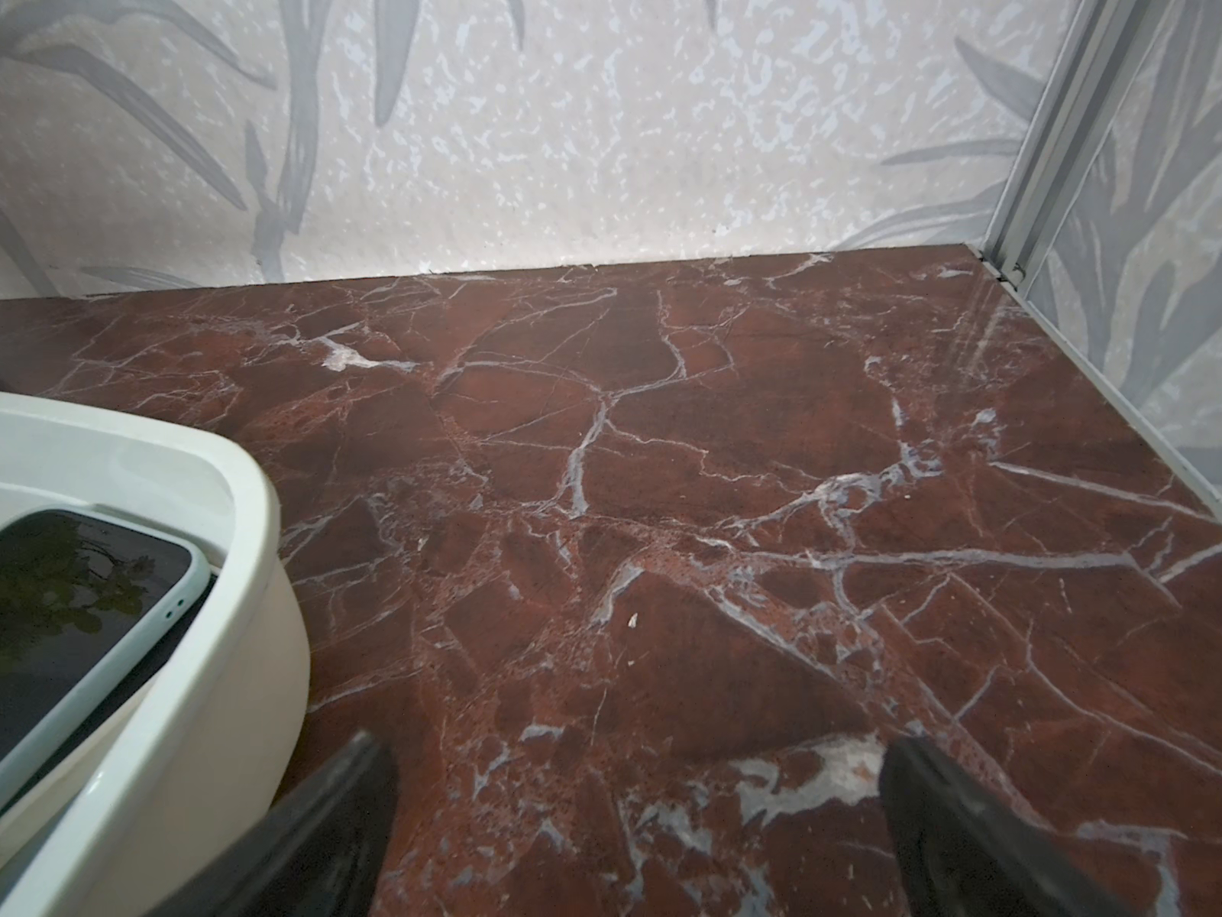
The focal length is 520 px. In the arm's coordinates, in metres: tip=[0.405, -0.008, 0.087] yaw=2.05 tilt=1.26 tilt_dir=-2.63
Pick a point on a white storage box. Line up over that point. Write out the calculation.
White storage box: at (182, 785)
Where the gripper would land: (660, 855)
Offset right in the picture ~ -0.102 m
Offset up in the picture ~ 0.000 m
Picture right, in the arm's axes = (cos(yaw), sin(yaw)) = (cos(2.05), sin(2.05)) = (-0.461, 0.887)
Picture up, in the arm's axes = (-sin(yaw), cos(yaw)) = (-0.887, -0.461)
Move = offset right * picture right + offset up * picture up = -0.102 * (-0.461, 0.887) + 0.000 * (-0.887, -0.461) = (0.047, -0.090) m
Goal = tip + move = (0.405, -0.008) + (0.047, -0.090) = (0.452, -0.098) m
Length of the move = sqrt(0.047**2 + (-0.090)**2) = 0.102 m
Lined up before moving (within 0.02 m)? 0.102 >= 0.02, so no
